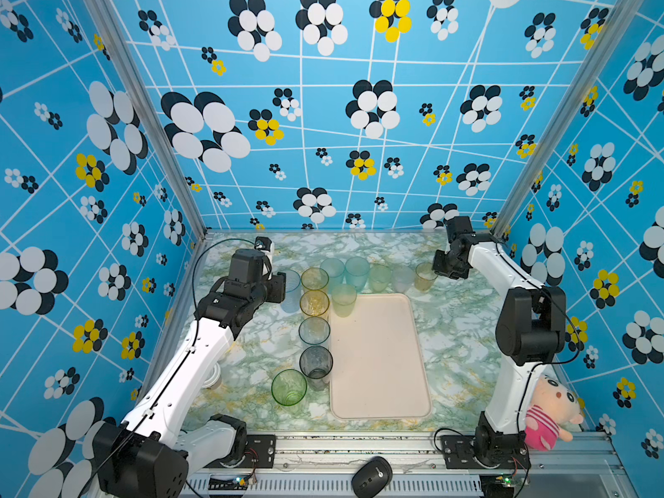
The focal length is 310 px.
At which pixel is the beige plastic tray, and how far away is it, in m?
(366, 368), 0.879 m
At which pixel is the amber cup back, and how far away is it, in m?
(320, 279), 0.974 m
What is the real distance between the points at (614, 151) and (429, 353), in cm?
69.7
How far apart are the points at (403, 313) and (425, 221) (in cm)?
42.5
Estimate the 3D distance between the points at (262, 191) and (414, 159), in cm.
54.8
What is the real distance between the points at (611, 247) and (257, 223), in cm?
110.5
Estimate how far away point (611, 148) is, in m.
0.764
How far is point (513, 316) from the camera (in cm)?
53.6
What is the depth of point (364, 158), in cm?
103.5
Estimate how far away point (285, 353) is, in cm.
91.9
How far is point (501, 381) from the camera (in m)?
0.617
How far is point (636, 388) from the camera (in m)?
0.701
